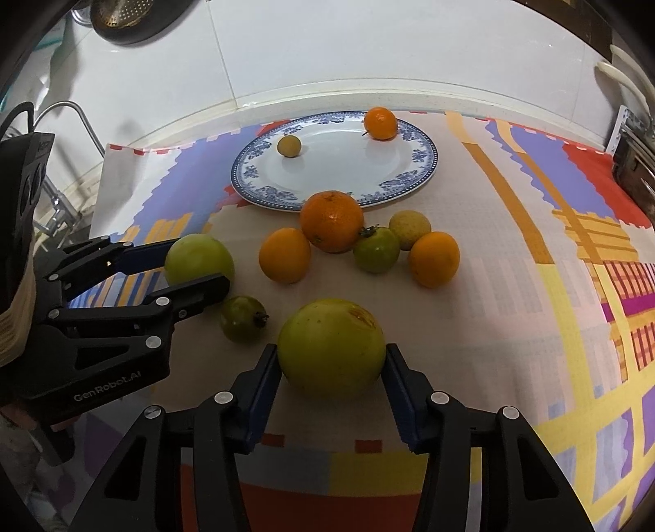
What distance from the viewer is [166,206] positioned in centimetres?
25.0

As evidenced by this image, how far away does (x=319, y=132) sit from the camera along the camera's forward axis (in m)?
0.284

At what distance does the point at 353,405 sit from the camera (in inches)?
4.68

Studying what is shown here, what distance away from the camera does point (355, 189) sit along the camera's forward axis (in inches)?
7.98

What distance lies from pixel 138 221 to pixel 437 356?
0.351m

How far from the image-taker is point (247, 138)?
1.011 feet

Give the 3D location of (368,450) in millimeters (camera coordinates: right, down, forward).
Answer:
(19, 84, 105)

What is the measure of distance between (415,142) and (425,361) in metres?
0.232

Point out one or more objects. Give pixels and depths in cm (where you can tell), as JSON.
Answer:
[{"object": "large yellow-green fruit", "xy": [331, 346], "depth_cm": 9.2}, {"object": "small green tomato", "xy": [241, 318], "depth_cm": 13.0}, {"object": "blue-rimmed white plate", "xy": [409, 180], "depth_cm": 19.6}, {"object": "faucet", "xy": [82, 116]}]

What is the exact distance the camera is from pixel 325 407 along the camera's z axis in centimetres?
12.0

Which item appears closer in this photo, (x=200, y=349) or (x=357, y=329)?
(x=357, y=329)

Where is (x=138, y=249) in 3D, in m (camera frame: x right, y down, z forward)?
(-0.133, -0.022, 0.136)

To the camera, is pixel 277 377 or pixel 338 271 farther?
pixel 338 271

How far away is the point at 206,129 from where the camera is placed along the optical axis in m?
0.318

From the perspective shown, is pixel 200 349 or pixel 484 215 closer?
pixel 200 349

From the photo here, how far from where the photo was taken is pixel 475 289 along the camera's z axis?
0.146 meters

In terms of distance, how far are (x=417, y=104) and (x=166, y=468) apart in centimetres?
42.2

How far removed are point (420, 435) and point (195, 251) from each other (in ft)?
0.491
